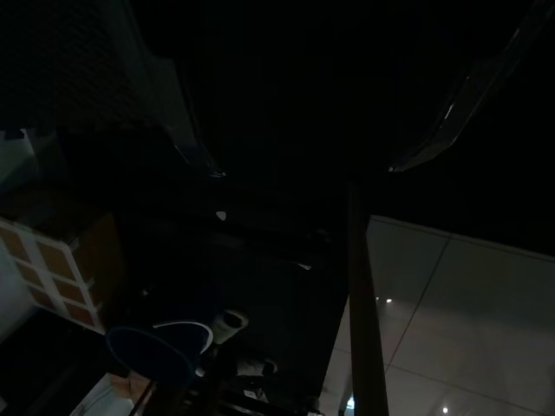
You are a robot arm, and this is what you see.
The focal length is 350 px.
range to point <421, 274> = 0.929 meters
range to point <390, 317> = 1.052 meters
range to point <418, 322> = 1.030 meters
range to point <56, 232> = 0.839 meters
range to point <75, 324> = 1.138 meters
range to point <362, 308> = 0.577 meters
real distance point <56, 232> to point <427, 384> = 1.218 meters
point <427, 384> observed depth = 1.182 meters
